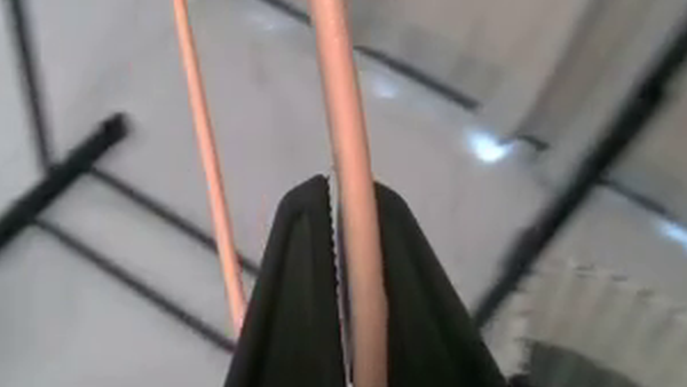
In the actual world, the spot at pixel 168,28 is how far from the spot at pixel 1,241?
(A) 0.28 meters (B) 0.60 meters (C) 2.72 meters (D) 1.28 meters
(B)
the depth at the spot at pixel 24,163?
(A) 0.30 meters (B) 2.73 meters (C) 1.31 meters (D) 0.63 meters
(C)
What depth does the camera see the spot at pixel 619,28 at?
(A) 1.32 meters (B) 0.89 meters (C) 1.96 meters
(A)
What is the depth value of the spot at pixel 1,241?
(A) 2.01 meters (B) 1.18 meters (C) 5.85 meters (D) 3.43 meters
(B)
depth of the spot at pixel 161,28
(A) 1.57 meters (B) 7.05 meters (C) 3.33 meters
(A)
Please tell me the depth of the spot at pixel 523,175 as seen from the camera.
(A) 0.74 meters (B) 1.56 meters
(B)
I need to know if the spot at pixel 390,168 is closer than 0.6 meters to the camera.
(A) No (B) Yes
(A)
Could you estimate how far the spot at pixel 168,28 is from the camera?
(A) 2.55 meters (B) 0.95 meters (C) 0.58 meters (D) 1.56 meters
(D)
